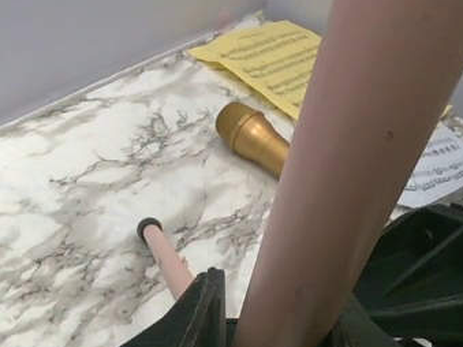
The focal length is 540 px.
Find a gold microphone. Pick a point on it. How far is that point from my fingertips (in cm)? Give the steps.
Where the fingertips would meet: pixel (275, 289), depth ≈ 14.9 cm
Gold microphone: pixel (245, 129), depth ≈ 53.4 cm
Ahead = object depth - fingertip depth = 53.4 - 14.9 = 38.5 cm
Right of the fingertips ≈ -4.7 cm
Down from the fingertips ≈ -11.0 cm
Total distance = sqrt(ahead^2 + right^2 + down^2) = sqrt(38.5^2 + (-4.7)^2 + (-11.0)^2) = 40.3 cm
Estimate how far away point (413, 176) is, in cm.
60.3
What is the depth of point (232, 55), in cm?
69.7
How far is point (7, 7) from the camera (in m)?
0.459
